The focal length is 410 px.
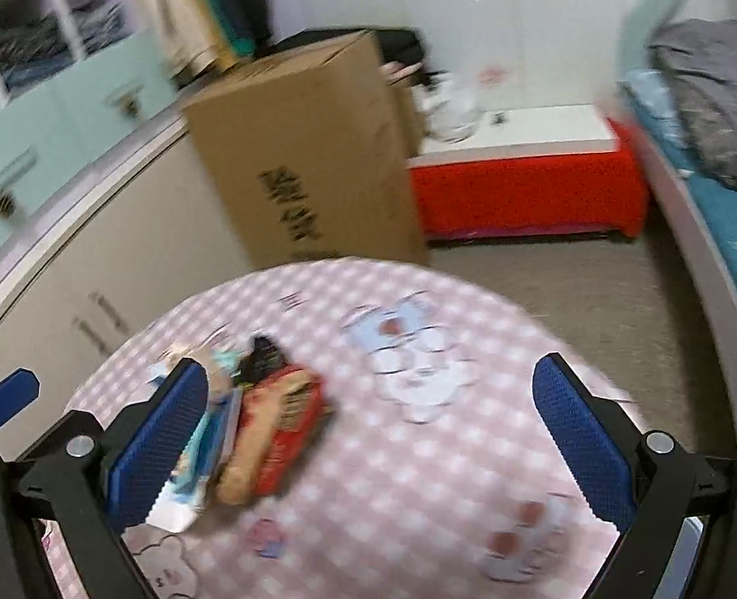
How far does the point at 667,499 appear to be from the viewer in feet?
0.174

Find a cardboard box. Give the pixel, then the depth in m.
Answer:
(309, 149), 0.862 m

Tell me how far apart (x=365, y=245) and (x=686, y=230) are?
841mm

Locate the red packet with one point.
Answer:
(286, 426)

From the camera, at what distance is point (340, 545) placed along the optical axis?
0.232 metres

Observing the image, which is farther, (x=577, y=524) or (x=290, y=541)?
(x=290, y=541)

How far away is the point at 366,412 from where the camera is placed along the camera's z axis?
301 millimetres

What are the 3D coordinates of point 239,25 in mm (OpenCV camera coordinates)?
(-375, -766, 922)

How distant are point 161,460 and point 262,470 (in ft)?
0.564

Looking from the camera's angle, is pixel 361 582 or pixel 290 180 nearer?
pixel 361 582

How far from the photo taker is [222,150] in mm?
917

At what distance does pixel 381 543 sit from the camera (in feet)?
0.742

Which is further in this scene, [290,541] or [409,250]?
[409,250]

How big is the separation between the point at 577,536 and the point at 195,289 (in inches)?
39.58

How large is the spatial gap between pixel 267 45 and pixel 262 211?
65.2cm

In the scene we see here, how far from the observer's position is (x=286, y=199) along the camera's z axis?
98.7 centimetres

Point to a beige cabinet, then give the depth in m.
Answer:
(105, 261), 0.736 m

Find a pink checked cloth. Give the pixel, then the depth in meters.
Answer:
(435,485), 0.246 meters

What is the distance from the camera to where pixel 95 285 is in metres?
0.713

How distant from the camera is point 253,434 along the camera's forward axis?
0.243 m

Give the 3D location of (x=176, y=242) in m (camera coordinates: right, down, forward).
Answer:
(-0.479, -0.131, 0.925)
